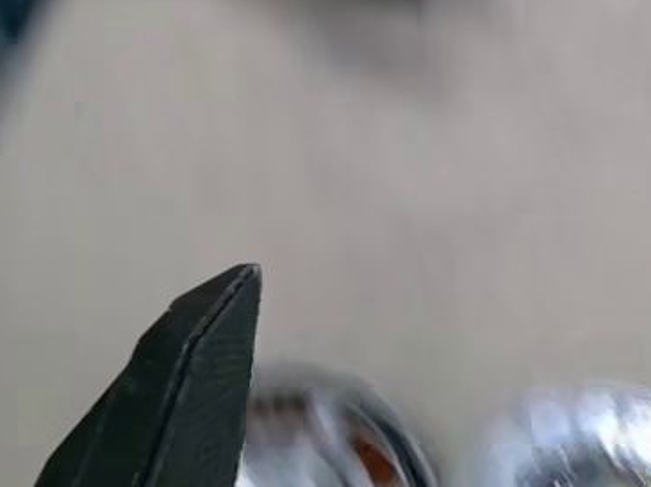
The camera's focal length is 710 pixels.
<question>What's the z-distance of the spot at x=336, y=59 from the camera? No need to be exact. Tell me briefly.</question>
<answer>The camera is separated from the spot at x=336, y=59 by 0.28 m.</answer>
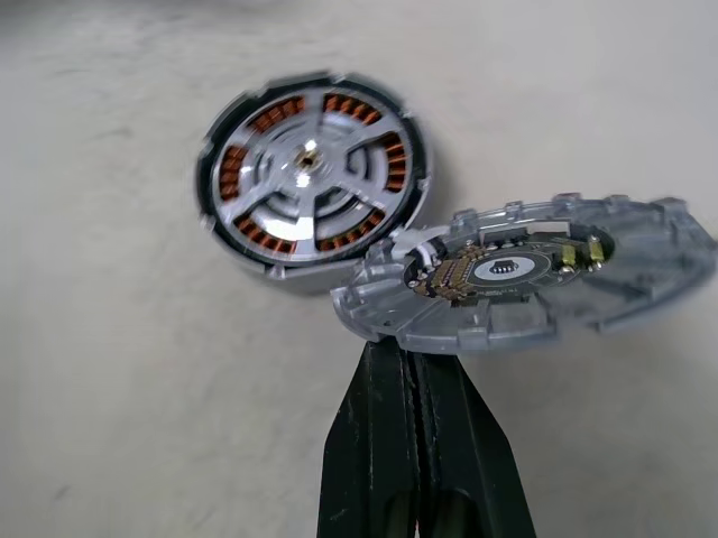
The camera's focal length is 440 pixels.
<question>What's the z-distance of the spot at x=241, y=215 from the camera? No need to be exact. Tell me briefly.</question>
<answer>The camera is separated from the spot at x=241, y=215 by 0.16 m.</answer>
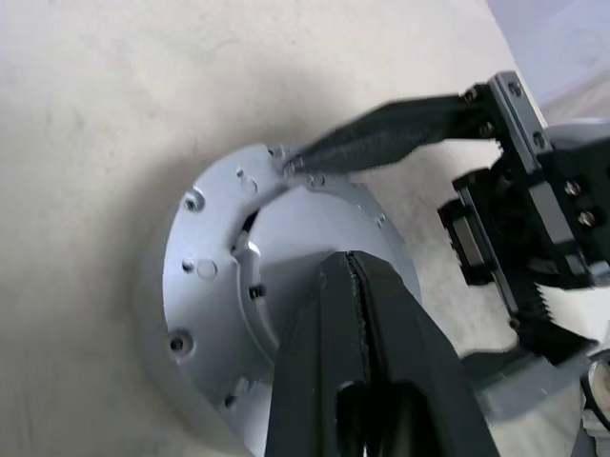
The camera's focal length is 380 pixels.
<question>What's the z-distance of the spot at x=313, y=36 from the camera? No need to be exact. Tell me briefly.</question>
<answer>The camera is separated from the spot at x=313, y=36 by 0.23 m.</answer>
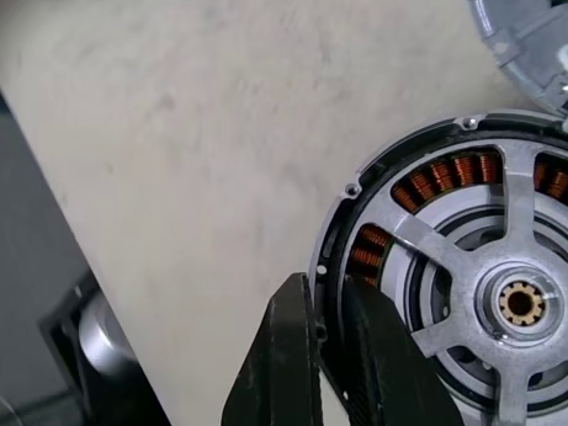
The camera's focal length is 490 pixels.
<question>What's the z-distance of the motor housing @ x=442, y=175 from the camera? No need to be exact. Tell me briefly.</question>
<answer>The camera is separated from the motor housing @ x=442, y=175 by 0.11 m.</answer>
